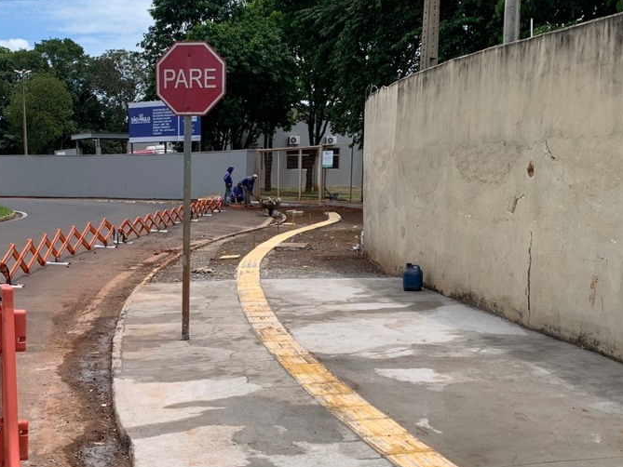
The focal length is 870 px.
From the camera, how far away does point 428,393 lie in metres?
6.87

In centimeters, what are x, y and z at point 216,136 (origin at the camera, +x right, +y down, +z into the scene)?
(-562, -568, 5139)

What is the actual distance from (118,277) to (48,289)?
6.19ft

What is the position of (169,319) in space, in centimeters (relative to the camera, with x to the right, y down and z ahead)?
(-166, 100, 998)

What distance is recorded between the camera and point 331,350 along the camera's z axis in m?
8.34

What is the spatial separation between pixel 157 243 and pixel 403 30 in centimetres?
1289

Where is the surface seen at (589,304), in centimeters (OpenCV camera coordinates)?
(256, 68, 837)

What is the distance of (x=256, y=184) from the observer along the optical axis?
39905 millimetres

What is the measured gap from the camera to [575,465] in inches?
210

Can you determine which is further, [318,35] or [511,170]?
[318,35]

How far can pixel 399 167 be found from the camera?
13.7 metres

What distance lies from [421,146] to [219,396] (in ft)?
22.5

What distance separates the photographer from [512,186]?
9.91 meters

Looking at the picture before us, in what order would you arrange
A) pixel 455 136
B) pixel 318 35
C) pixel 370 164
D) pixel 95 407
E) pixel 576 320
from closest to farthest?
1. pixel 95 407
2. pixel 576 320
3. pixel 455 136
4. pixel 370 164
5. pixel 318 35

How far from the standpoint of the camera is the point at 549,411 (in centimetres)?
643

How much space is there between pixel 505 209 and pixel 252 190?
28.1 meters

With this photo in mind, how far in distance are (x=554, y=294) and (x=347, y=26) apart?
73.5ft

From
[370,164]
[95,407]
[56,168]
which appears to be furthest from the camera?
[56,168]

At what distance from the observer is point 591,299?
8349 mm

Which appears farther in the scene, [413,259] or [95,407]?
[413,259]

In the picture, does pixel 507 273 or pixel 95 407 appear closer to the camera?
pixel 95 407

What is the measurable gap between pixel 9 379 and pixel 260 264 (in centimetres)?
1144

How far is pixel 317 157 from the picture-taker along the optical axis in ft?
135
